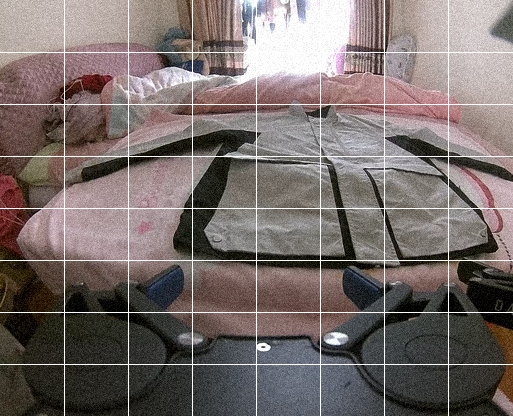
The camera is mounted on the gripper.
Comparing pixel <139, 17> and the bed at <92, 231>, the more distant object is pixel <139, 17>.
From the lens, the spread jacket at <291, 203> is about 37.1 cm away.
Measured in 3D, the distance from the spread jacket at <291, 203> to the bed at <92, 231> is 34.9 cm.
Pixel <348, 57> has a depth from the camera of 227.5 cm.
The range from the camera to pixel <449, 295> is 7.0 cm.
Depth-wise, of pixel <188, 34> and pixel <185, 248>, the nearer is pixel <185, 248>.
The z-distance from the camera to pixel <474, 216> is 28.1 cm.
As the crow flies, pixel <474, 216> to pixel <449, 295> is 34.5 cm.
